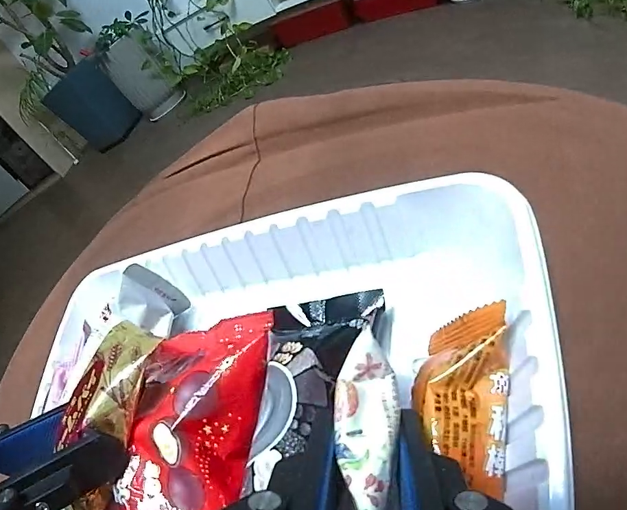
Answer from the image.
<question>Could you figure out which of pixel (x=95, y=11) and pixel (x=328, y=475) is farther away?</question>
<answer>Pixel (x=95, y=11).</answer>
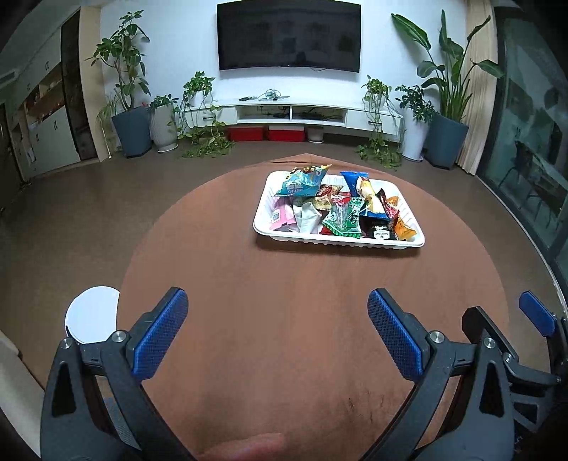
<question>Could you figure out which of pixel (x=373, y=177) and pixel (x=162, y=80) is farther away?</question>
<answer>Pixel (x=162, y=80).</answer>
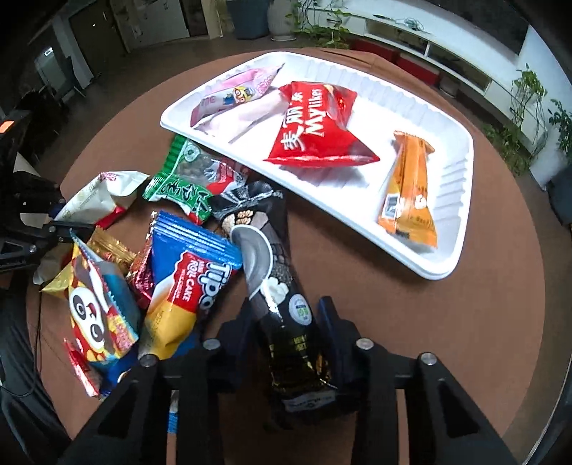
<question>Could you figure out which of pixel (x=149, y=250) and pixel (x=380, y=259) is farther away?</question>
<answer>Pixel (x=380, y=259).</answer>
